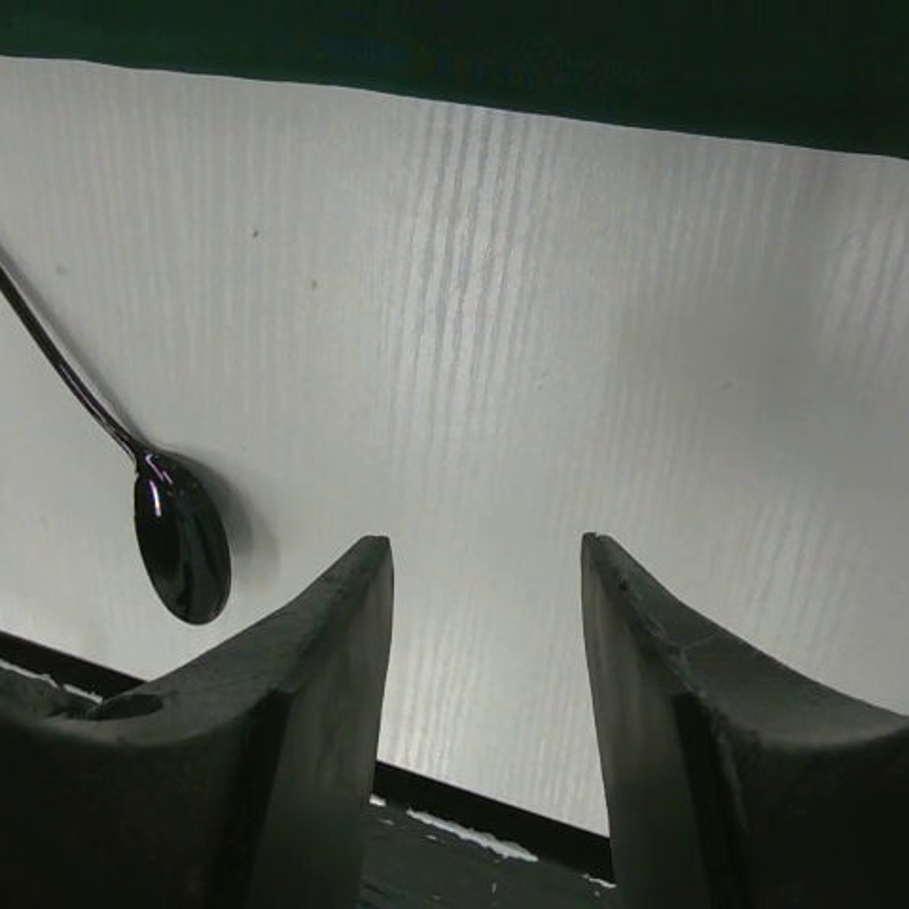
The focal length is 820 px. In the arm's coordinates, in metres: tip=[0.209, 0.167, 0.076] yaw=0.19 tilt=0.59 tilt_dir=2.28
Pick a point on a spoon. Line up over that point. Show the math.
Spoon: at (180, 531)
Where the gripper would land: (572, 423)
Offset right in the picture ≈ -0.117 m
Offset up in the picture ≈ -0.043 m
Picture right, in the arm's axes = (cos(yaw), sin(yaw)) = (cos(0.19), sin(0.19)) = (0.982, 0.189)
Picture up, in the arm's axes = (-sin(yaw), cos(yaw)) = (-0.189, 0.982)
Move = offset right × picture right + offset up × picture up = -0.117 × (0.982, 0.189) + (-0.043) × (-0.189, 0.982) = (-0.107, -0.064) m
New position = tip + move = (0.209, 0.167) + (-0.107, -0.064) = (0.102, 0.103) m
Distance to move = √((-0.107)² + (-0.064)²) = 0.125 m
Already lined up (within 0.02 m)? 0.125 ≥ 0.02, so no
